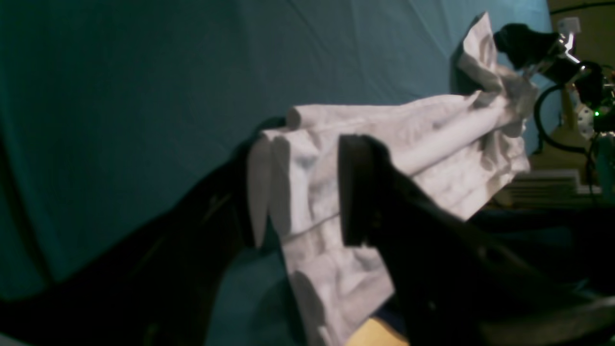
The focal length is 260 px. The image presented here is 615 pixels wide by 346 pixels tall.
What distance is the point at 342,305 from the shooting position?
0.24m

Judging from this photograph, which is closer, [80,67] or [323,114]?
[80,67]

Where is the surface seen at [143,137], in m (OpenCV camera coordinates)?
(-0.104, -0.024, 0.160)

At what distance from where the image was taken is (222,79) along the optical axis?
0.19 m

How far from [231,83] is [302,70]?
0.229 feet

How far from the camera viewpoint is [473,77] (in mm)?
456

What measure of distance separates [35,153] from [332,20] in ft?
0.82

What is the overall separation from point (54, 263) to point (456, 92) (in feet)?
1.69

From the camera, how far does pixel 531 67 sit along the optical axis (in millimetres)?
463

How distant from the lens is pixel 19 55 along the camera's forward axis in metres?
0.13

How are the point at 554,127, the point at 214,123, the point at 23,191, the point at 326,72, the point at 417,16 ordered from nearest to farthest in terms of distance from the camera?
the point at 23,191
the point at 214,123
the point at 326,72
the point at 417,16
the point at 554,127

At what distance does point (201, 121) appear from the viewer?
181mm

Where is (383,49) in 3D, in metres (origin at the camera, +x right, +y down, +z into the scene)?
(0.084, -0.149, 0.307)

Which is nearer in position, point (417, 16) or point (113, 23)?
point (113, 23)

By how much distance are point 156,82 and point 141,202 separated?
75 millimetres

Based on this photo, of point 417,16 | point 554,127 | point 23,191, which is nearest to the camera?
point 23,191

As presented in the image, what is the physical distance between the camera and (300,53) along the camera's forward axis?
23.3 cm

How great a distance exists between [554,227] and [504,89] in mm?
748

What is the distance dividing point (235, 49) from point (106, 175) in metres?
0.12

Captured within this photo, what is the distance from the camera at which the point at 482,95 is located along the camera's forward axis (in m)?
0.43

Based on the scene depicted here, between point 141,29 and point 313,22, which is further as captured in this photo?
point 313,22

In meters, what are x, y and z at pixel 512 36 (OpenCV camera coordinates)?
(0.369, -0.257, 0.475)

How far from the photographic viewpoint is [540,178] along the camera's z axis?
937 millimetres
